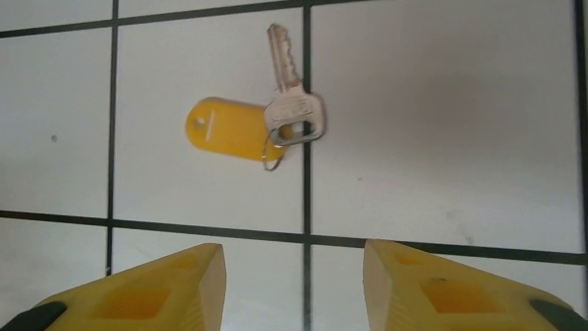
Need to know: does aligning with the yellow tag at (228, 125) require a leftward move of the jaws?
(1) No
(2) Yes

2

How far would my fingertips travel in a straight line to get to the keys at (291, 100)?
(1) 5.1 centimetres
(2) 3.1 centimetres
(3) 8.5 centimetres
(4) 1.8 centimetres

3

From the tips of the fingers, how far forward along the approach axis is the yellow tag at (228, 125)?
(1) 13.1 centimetres
(2) 8.5 centimetres
(3) 20.0 centimetres
(4) 30.6 centimetres

2

